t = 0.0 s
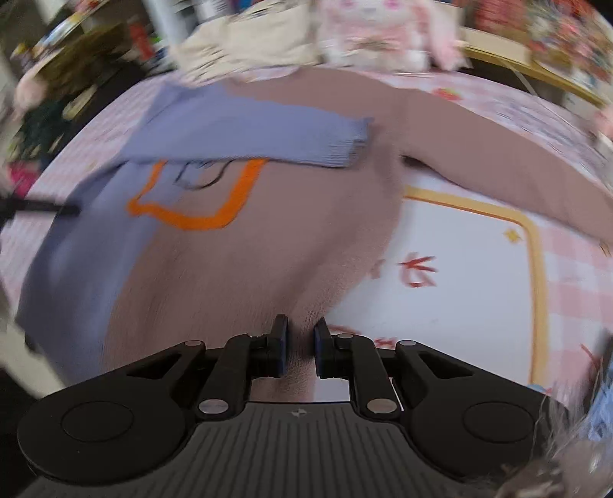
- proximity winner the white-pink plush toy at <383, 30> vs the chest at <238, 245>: The chest
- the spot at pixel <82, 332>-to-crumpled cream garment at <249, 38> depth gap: 0.254 meters
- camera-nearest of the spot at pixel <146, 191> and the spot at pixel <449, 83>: The spot at pixel <146, 191>
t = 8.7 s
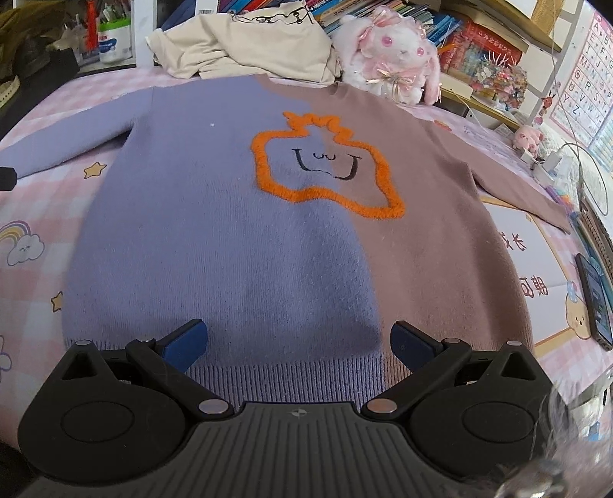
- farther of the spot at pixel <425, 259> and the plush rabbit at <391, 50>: The plush rabbit at <391, 50>
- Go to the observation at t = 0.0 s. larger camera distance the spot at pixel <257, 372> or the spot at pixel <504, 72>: The spot at pixel <504, 72>
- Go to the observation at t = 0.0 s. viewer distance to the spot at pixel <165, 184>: 0.226 meters
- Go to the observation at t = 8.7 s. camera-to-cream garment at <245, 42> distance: 0.381 meters
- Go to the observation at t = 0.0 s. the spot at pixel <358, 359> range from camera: 0.080 meters
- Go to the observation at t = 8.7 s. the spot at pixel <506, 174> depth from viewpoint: 0.368 meters
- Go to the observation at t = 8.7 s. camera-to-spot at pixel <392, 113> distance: 0.372 meters
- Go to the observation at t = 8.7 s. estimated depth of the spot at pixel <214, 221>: 0.194 meters
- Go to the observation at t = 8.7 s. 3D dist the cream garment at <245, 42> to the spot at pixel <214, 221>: 0.387 meters
